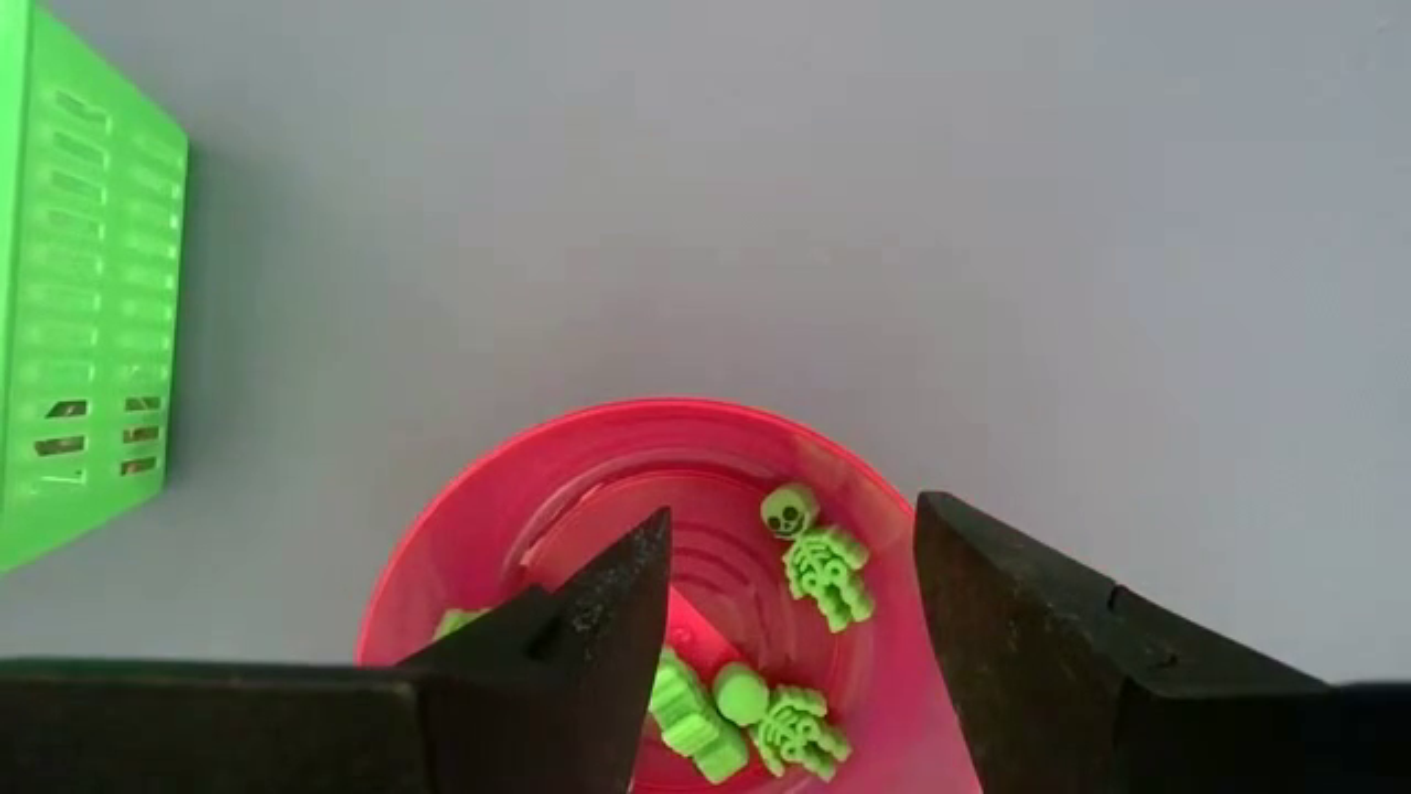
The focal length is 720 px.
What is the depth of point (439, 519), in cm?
13.1
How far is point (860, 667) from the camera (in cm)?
16.5
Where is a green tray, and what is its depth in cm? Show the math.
Pixel: (91, 142)
Endpoints: (93, 51), (93, 526)
Apparent size = 526 - 51 = 475 px
Physical size ≈ 9.2 cm
Depth = focal length · physical size / apparent size = 720 · 9.2 / 475 = 13.9 cm
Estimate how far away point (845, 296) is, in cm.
17.7
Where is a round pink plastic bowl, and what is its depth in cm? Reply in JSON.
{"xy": [532, 510], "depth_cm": 16.5}
